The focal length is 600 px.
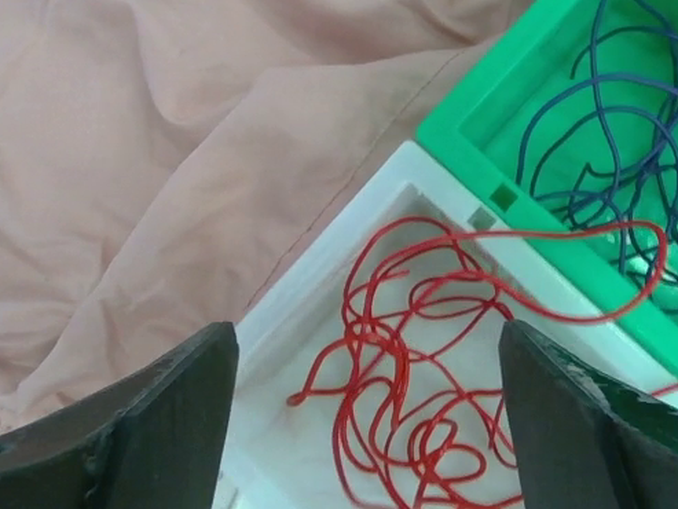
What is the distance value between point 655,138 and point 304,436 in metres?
0.19

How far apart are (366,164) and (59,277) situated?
0.15 m

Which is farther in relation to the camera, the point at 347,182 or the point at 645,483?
the point at 347,182

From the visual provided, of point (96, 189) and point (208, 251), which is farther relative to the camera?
point (96, 189)

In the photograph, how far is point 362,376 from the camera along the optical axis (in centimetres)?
25.2

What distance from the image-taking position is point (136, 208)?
0.27 metres

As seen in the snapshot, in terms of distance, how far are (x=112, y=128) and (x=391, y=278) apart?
14.4 centimetres

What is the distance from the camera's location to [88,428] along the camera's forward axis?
8.4 centimetres

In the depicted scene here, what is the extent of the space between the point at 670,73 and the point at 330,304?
0.545 ft

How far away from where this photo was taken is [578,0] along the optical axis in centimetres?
18.2

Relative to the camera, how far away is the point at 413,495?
24.3 centimetres

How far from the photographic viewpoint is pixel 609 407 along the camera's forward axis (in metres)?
0.09

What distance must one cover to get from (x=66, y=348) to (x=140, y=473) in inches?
6.24

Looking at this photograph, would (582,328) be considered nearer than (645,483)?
No

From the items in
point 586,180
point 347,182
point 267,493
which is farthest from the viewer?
point 586,180

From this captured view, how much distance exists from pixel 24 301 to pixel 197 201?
0.10 metres

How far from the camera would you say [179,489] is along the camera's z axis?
0.342 feet

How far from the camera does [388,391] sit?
25.0cm

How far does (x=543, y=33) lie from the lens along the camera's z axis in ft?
0.60

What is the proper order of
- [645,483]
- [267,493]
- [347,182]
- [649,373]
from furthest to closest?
[347,182], [267,493], [649,373], [645,483]

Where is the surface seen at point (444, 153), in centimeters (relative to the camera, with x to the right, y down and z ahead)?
(3.3, -3.1, 18.4)

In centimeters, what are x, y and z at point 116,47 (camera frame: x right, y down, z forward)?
(-10.0, -9.3, 27.4)

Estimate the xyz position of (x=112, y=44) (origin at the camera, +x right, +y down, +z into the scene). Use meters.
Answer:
(-0.102, -0.095, 0.274)
